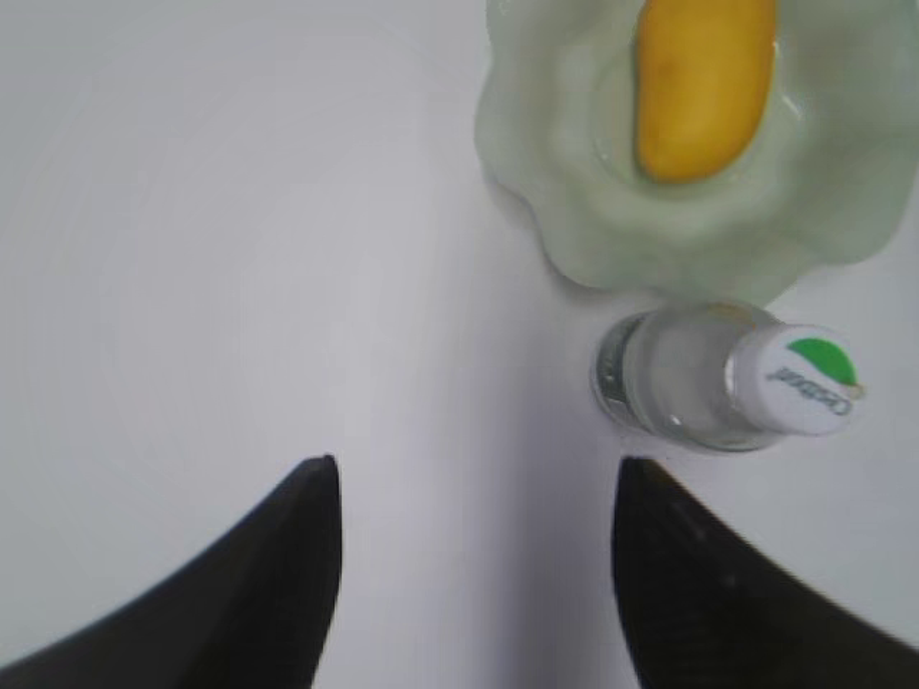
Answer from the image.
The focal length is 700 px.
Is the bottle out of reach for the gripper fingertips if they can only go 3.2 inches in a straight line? yes
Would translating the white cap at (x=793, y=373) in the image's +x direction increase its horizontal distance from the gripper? yes
